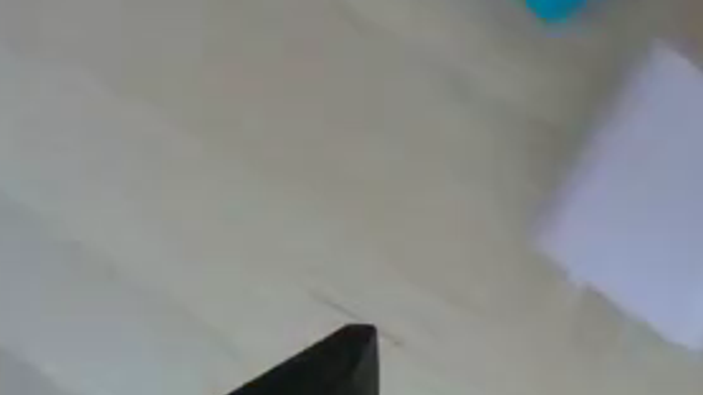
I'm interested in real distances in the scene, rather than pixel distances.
range the spot at pixel 193,89 to the spot at pixel 97,360 - 9.0 centimetres
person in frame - no
